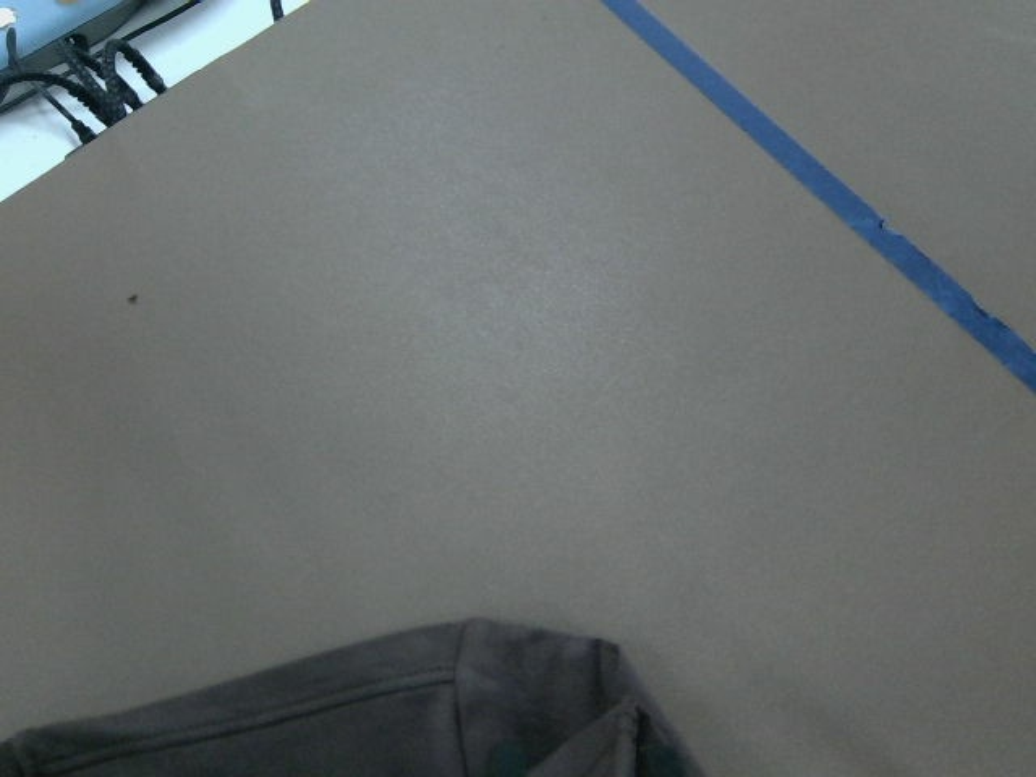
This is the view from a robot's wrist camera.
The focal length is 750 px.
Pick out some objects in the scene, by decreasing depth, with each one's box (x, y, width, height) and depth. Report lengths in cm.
blue tape strip: [602, 0, 434, 392], 23.6 cm
dark gray cloth: [0, 620, 699, 157], 20.8 cm

